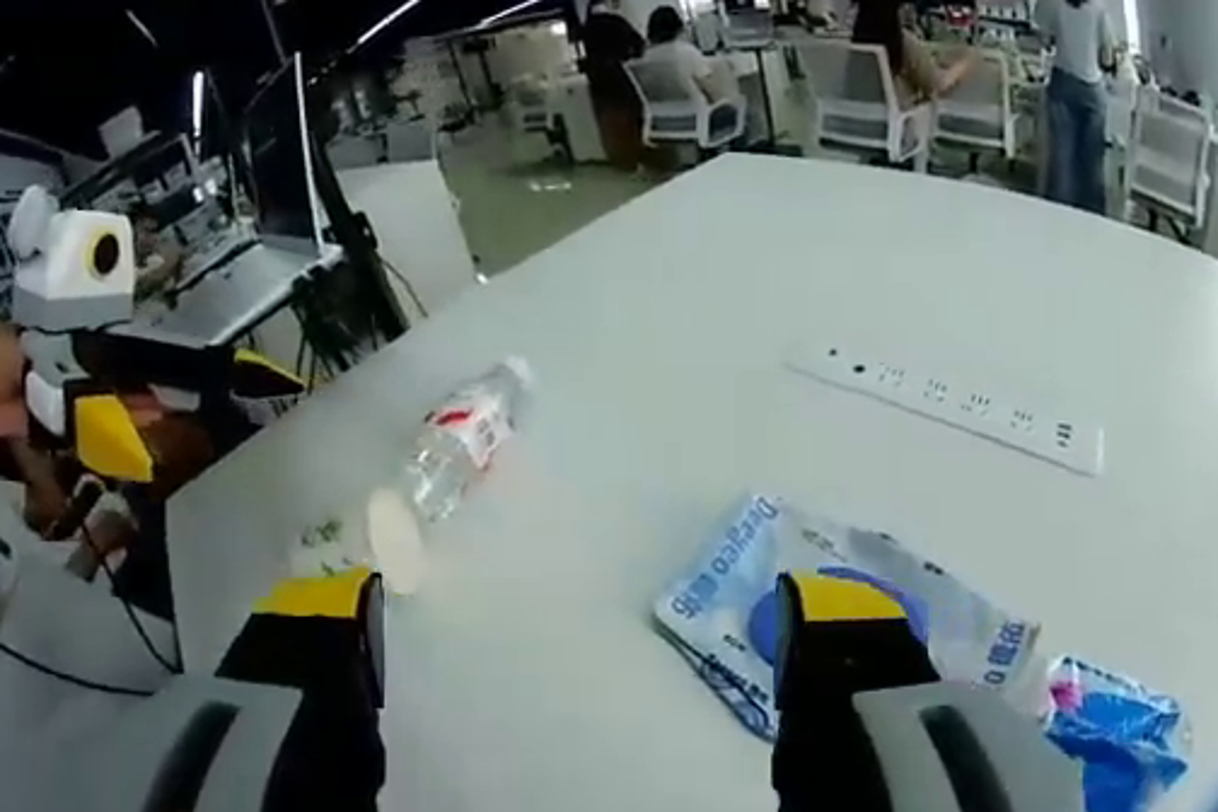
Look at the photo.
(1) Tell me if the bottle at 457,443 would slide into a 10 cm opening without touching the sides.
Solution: Yes
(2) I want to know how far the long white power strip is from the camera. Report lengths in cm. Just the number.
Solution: 35
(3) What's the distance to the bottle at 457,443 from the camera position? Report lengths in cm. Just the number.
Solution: 37
